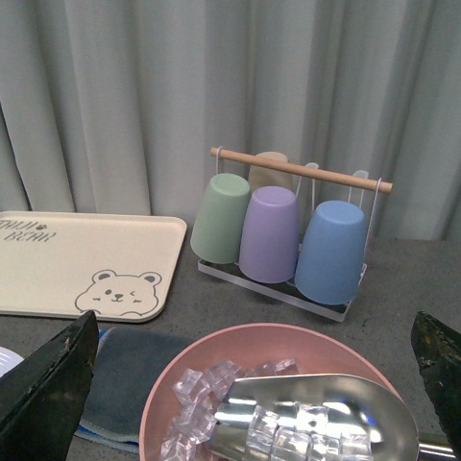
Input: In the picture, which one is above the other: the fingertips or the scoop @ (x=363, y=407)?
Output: the fingertips
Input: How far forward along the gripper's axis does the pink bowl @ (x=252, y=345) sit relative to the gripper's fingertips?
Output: 19 cm
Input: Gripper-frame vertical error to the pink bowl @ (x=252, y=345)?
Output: 20 cm down
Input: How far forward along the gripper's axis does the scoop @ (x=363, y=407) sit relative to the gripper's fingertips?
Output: 10 cm
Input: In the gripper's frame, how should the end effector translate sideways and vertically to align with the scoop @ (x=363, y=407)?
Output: 10 cm to the right / 18 cm down
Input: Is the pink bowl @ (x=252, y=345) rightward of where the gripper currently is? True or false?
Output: true
